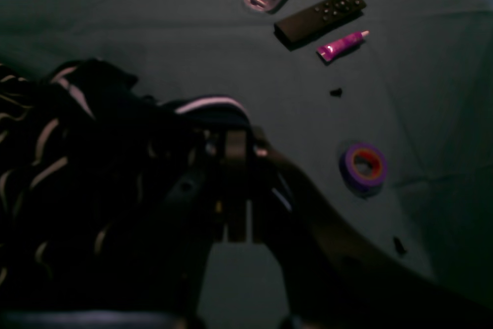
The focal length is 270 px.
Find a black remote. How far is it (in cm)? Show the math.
Pixel: (320, 15)
Edge pixels: (314, 5), (327, 30)
Size in pixels = sqrt((327 - 314)**2 + (30 - 5)**2) = 28 px
Real size ~ 4.1 cm
Distance from the camera = focal length * real size / size in pixels = 270 * 4.1 / 28 = 39.5 cm
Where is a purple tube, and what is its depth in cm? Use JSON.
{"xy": [341, 44], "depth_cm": 36.4}
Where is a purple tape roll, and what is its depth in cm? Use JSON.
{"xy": [364, 166], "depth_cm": 31.1}
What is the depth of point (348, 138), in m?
0.324
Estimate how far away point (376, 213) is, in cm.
29.6
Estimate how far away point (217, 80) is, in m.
0.314
